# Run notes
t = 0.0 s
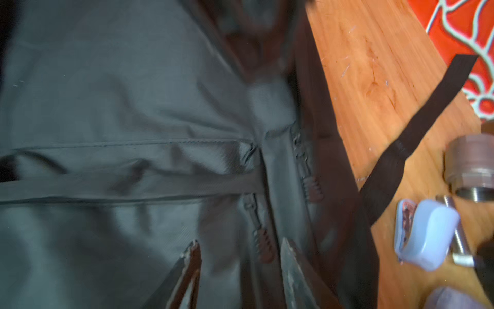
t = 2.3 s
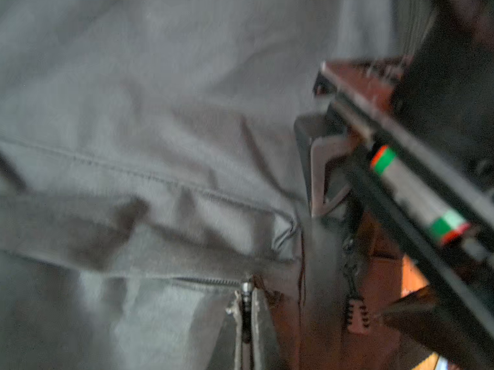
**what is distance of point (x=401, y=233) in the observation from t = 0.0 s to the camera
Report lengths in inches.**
Around 7.1 inches.

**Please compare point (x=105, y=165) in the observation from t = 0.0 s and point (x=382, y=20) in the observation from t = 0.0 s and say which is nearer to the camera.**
Point (x=105, y=165) in the observation from t = 0.0 s.

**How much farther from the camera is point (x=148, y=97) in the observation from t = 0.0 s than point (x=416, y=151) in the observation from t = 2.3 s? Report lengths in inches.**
3.1 inches.

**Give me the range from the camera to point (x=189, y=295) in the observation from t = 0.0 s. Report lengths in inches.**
Around 3.0 inches.

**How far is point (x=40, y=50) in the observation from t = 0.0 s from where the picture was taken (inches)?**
Around 6.6 inches.

